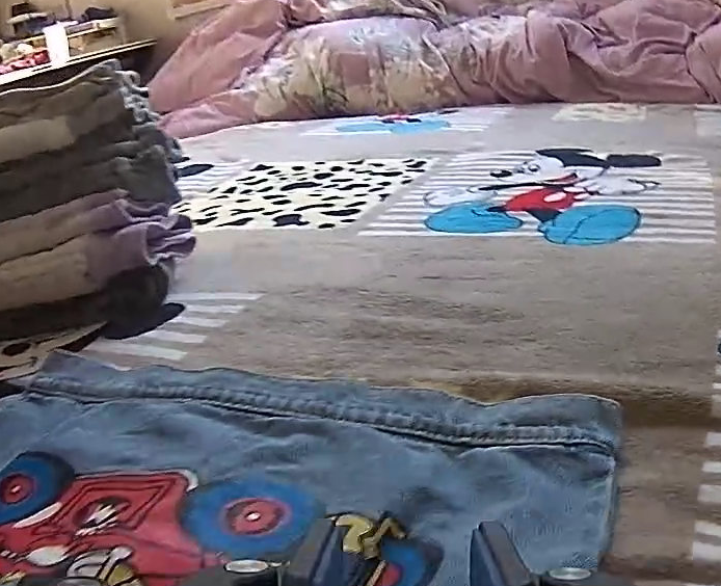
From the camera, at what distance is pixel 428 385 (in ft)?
1.29

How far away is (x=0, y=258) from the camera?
1.762 ft

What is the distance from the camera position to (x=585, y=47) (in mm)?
1280

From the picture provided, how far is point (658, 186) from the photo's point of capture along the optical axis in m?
0.71

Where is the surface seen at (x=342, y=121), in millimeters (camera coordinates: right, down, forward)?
(-33, -298, 1323)

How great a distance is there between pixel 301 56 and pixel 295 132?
0.30 metres

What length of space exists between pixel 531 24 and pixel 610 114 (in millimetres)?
297

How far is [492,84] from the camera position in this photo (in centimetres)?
131.4

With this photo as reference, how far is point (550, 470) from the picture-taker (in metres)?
0.30

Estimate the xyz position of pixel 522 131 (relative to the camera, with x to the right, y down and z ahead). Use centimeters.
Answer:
(22.2, -22.7, 104.6)

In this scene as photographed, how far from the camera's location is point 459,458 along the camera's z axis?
32.4 cm

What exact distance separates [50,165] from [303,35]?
1072 millimetres

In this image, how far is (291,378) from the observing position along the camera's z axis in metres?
0.42

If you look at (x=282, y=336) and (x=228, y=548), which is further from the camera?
(x=282, y=336)

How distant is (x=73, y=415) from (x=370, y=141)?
765mm

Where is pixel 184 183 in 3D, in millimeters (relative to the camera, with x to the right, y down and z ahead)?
(-237, -149, 1020)

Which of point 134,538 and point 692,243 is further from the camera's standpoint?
point 692,243

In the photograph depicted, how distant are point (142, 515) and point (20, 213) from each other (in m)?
0.34

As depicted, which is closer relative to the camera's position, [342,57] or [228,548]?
[228,548]

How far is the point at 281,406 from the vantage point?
1.257 ft

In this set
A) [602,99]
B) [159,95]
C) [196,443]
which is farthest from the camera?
[159,95]

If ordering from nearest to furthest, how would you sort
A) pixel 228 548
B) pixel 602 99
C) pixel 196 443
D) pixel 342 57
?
pixel 228 548, pixel 196 443, pixel 602 99, pixel 342 57

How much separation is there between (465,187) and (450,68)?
63.2cm
